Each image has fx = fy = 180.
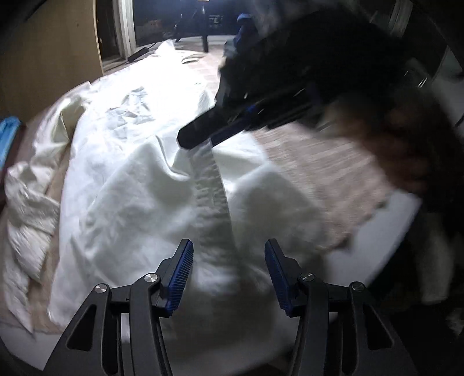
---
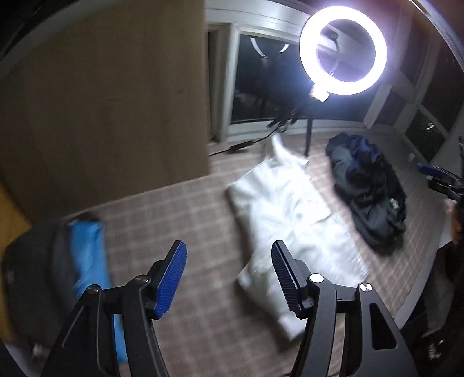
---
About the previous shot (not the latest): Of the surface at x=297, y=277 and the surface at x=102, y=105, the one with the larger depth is the surface at x=102, y=105.
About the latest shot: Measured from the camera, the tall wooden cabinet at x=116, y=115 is 0.245 metres away.
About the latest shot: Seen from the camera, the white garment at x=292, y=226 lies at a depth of 0.342 metres.
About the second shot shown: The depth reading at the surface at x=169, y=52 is 0.206 metres.
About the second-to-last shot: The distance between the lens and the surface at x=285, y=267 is 0.084 metres.
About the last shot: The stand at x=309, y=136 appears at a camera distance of 0.462 metres.
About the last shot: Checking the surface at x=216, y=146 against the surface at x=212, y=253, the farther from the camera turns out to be the surface at x=216, y=146.
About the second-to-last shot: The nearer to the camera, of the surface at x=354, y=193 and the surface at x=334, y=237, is the surface at x=334, y=237.
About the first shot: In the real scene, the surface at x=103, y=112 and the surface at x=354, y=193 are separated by 0.373 metres, point to point.
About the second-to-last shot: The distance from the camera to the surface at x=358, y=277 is 0.142 metres.
